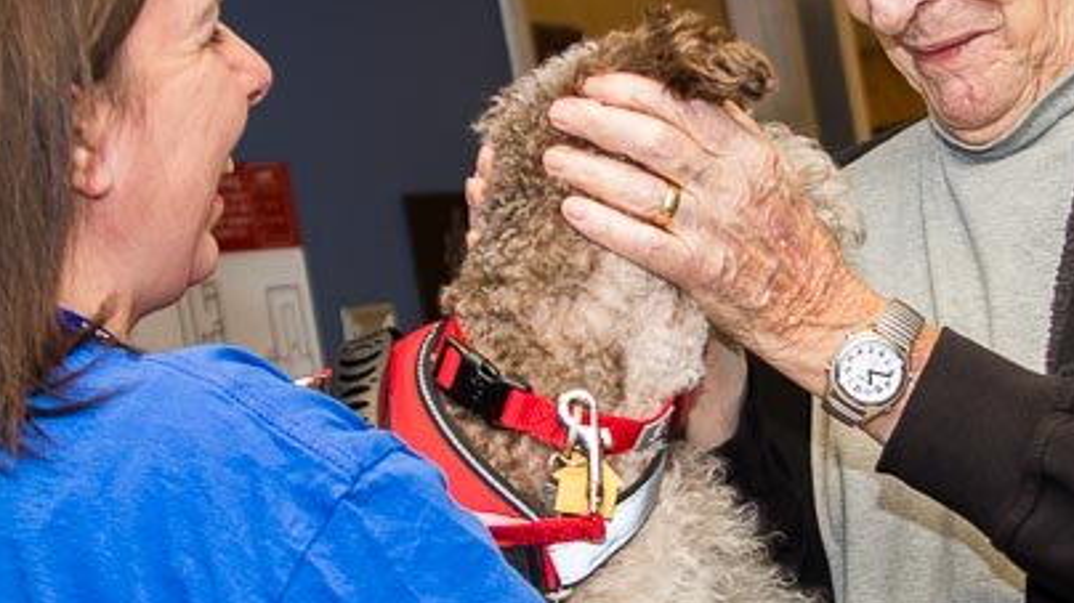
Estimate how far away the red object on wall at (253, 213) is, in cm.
405.9
